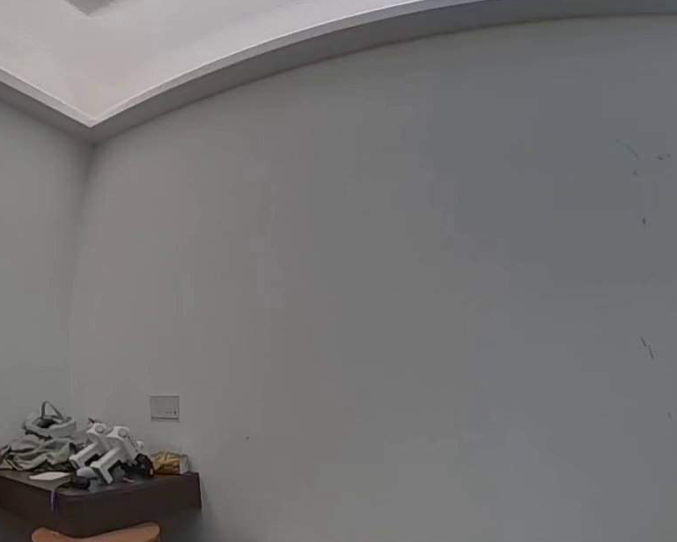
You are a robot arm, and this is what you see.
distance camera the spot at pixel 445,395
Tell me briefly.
Estimated at 1.45 metres.
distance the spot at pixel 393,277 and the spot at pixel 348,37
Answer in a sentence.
That's roughly 0.97 metres.
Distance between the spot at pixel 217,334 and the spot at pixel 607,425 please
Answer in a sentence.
They're about 1.41 metres apart.
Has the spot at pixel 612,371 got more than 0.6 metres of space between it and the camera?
Yes
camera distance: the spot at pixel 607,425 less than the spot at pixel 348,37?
Yes
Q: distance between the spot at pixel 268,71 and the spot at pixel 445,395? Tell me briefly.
Approximately 1.52 metres.
